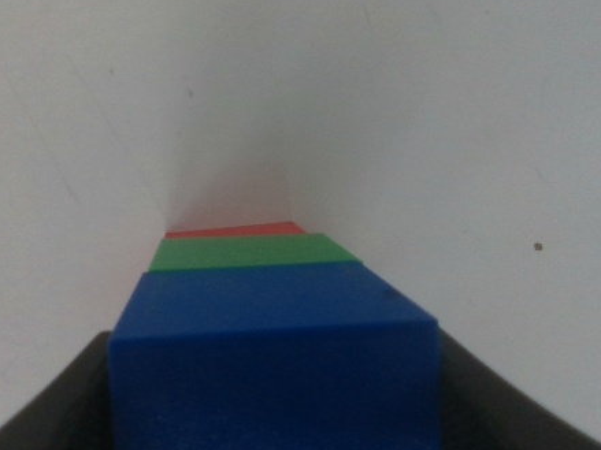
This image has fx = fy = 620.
Find the distance between the spot at pixel (418, 301) and the red cube located at (233, 230). Answer in cm. Round it. Digits only. Answer: 8
Let me know the depth of the spot at pixel (88, 149). Answer in cm. Round it. Digits only. Answer: 22
depth from camera for the green cube located at (251, 253)
Answer in cm. Round it. Digits only. Answer: 19
Depth reading at the spot at pixel (185, 30)? Answer in cm. Round it. Digits only. Answer: 22
Checking: how far is the blue cube located at (275, 364) from the green cube located at (251, 253)? Answer in cm. Round it. Digits only. Answer: 8
